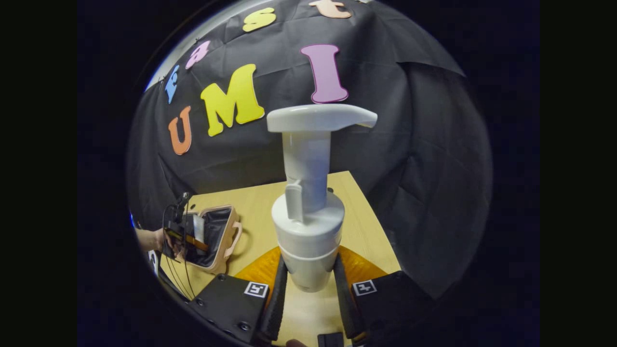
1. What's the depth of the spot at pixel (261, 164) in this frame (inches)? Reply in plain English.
In this image, the depth of the spot at pixel (261, 164) is roughly 28.9 in.
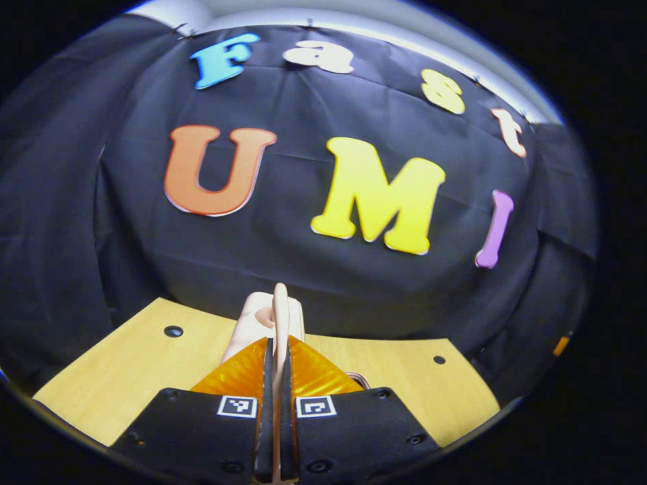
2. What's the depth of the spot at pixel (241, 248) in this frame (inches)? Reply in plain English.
In this image, the depth of the spot at pixel (241, 248) is roughly 20.9 in.
